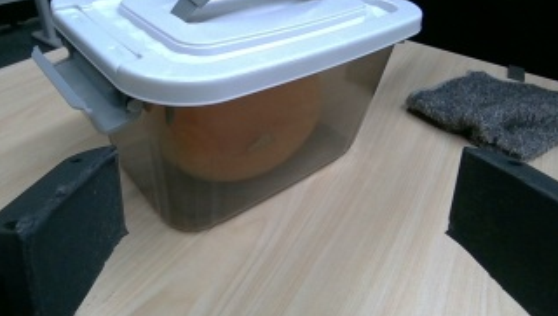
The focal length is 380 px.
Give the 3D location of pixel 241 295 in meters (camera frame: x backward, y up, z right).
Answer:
(-0.236, -0.085, -0.024)

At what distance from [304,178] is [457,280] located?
13.1 cm

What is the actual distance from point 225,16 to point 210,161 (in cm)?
9.2

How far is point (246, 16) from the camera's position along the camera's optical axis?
0.776 ft

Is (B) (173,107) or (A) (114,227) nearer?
(A) (114,227)

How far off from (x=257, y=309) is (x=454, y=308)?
0.124m

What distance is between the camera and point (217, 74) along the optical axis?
0.181 meters

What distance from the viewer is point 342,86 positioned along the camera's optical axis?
0.276m

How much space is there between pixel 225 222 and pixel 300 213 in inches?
2.29

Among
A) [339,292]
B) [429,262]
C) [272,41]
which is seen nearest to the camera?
[272,41]

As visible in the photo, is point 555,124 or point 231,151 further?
point 555,124

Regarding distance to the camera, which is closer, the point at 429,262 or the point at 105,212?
the point at 105,212

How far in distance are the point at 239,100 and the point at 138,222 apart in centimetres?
12.7

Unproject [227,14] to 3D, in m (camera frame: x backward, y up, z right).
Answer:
(-0.235, 0.091, -0.033)

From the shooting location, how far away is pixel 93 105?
19.6 cm

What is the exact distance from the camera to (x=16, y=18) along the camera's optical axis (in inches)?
78.16

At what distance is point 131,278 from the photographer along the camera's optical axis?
0.771 feet

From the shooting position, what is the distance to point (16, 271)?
54 mm

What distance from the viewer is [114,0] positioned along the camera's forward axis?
251 mm

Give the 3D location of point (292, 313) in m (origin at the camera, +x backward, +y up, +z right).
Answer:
(-0.233, -0.093, 0.007)

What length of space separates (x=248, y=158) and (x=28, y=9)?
2424mm

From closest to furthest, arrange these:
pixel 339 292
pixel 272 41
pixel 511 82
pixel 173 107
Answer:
pixel 173 107 < pixel 272 41 < pixel 339 292 < pixel 511 82

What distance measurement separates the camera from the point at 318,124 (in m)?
0.286
